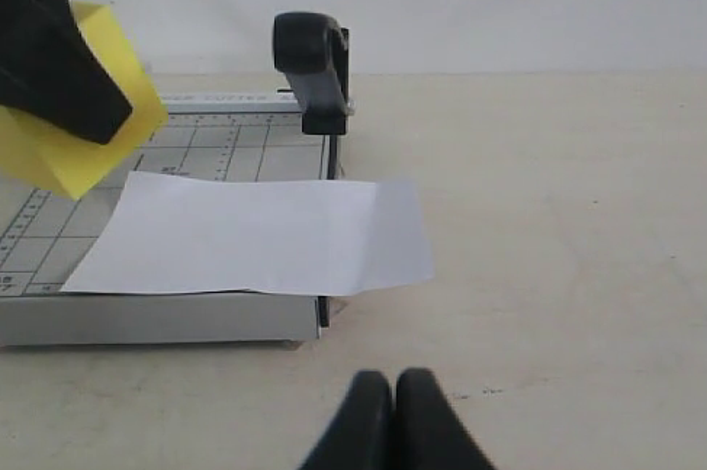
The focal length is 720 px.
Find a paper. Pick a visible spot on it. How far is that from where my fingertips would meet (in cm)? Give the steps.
Where the fingertips would meet: at (394, 423), depth: about 12.1 cm
Paper: at (179, 234), depth: about 40.0 cm
Ahead = object depth - fingertip depth = 40.0 - 12.1 = 27.9 cm
Right of the fingertips: about -11.9 cm
Down from the fingertips: about -2.6 cm
Straight-line distance = sqrt(ahead^2 + right^2 + down^2) = sqrt(27.9^2 + (-11.9)^2 + (-2.6)^2) = 30.4 cm
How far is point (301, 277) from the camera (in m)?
0.369
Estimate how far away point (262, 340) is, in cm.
37.5
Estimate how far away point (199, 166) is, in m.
0.463
